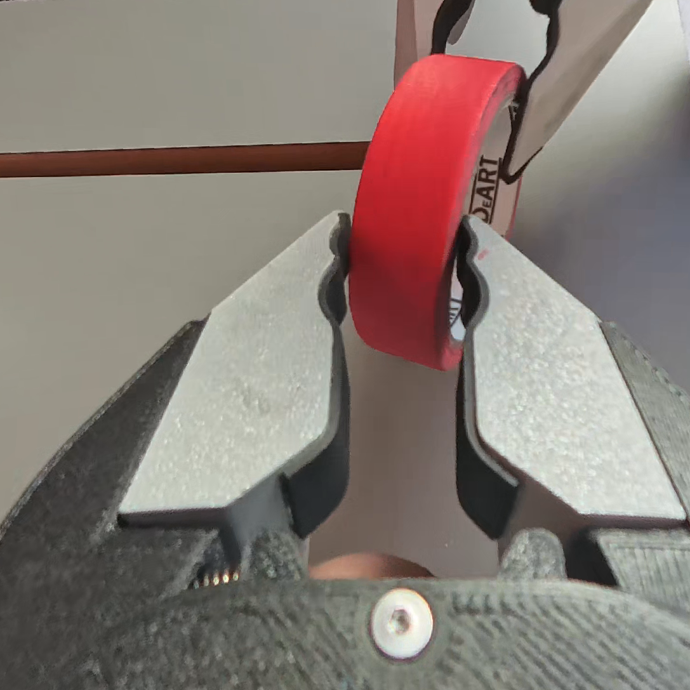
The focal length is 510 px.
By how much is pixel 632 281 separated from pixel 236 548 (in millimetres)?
230

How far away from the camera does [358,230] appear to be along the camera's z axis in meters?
0.126

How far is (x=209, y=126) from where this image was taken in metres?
0.328

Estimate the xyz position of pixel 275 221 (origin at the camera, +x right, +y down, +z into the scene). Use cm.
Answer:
(-3.8, -7.5, 29.5)

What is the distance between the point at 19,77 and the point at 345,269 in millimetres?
399

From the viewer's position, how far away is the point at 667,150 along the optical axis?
0.243 meters

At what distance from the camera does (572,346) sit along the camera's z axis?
0.280ft

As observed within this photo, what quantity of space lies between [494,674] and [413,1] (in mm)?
161

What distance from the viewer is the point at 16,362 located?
31.1 cm

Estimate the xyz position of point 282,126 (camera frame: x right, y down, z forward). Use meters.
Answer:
(-0.038, -0.142, 0.313)

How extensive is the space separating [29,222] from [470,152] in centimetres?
32.3

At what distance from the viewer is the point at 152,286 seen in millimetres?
303

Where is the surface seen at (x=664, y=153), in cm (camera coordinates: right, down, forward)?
(17.3, -10.4, 24.3)

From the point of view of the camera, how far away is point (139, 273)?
30.7 centimetres

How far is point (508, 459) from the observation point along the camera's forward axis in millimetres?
70

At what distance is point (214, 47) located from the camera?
1.143 ft
